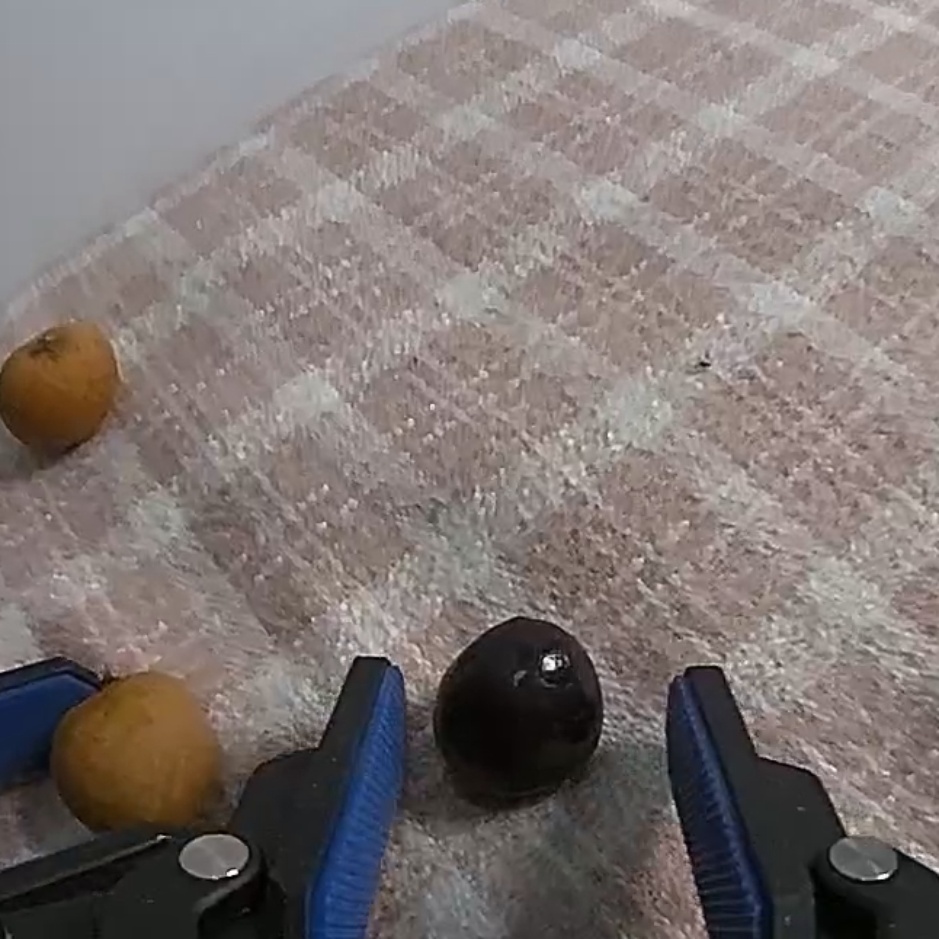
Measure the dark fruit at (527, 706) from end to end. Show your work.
Real span ≈ 2.4 cm
Opposite edges: (441, 749), (595, 673)
Span in pixels = √((595 − 441)² + (749 − 673)²) = 172 px
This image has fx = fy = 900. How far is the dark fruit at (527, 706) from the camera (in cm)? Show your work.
Depth = focal length × real span ÷ span in pixels = 900 × 2.4 ÷ 172 = 12.6 cm
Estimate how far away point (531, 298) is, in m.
0.179
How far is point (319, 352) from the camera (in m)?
0.180
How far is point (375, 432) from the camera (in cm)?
16.5
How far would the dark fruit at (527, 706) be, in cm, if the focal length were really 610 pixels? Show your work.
Depth = focal length × real span ÷ span in pixels = 610 × 2.4 ÷ 172 = 8.5 cm
